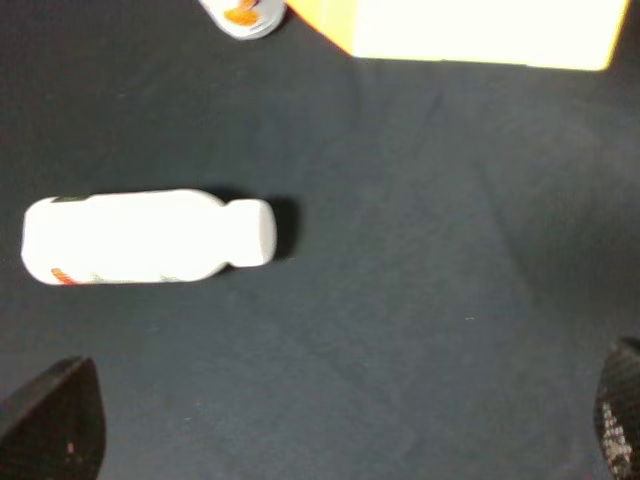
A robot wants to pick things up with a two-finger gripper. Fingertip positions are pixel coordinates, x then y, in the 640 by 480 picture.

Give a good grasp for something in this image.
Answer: [[154, 299], [160, 184]]

